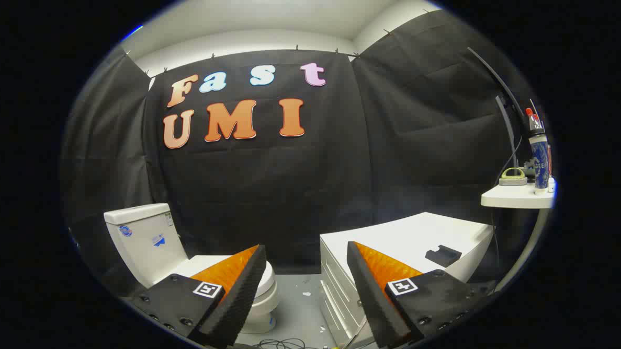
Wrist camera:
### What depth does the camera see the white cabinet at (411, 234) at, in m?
Close to 0.468 m.

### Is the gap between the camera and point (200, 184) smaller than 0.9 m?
No

